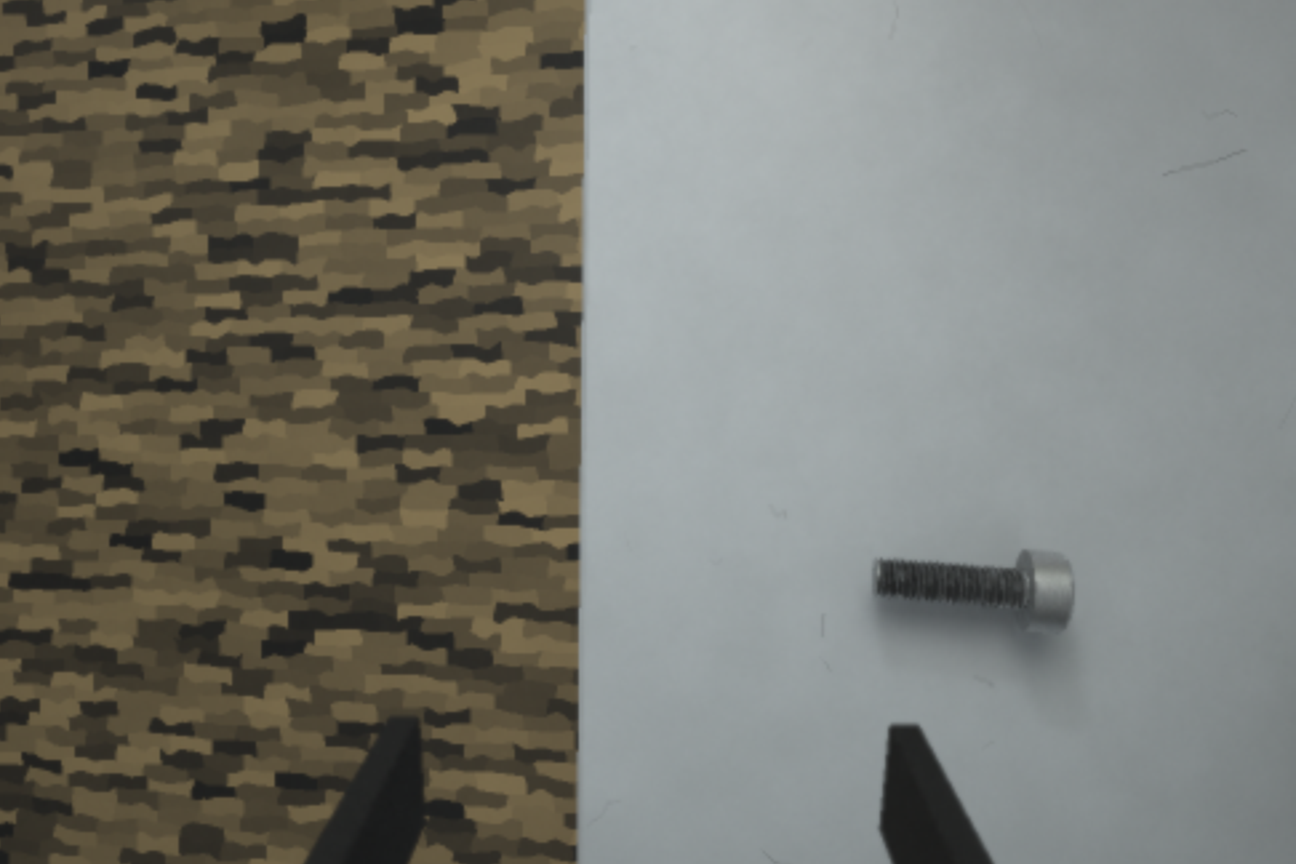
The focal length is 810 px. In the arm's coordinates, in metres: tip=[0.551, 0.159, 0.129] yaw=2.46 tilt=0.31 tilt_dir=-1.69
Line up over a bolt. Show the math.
Bolt: at (1020, 588)
Spot straight below the gripper: (708, 654)
Error right in the image ≈ 0.073 m
Error up in the image ≈ 0.022 m
Image right, in the arm's axes = (cos(yaw), sin(yaw)) = (cos(2.46), sin(2.46)) = (-0.777, 0.630)
Image up, in the arm's axes = (-sin(yaw), cos(yaw)) = (-0.630, -0.777)
Move = error right × image right + error up × image up = 0.073 × (-0.777, 0.630) + 0.022 × (-0.630, -0.777) = (-0.071, 0.029) m
New position = tip + move = (0.551, 0.159) + (-0.071, 0.029) = (0.480, 0.188) m
Distance to move = √((-0.071)² + 0.029²) = 0.077 m
Lined up already (within 0.02 m)? 0.077 ≥ 0.02, so no
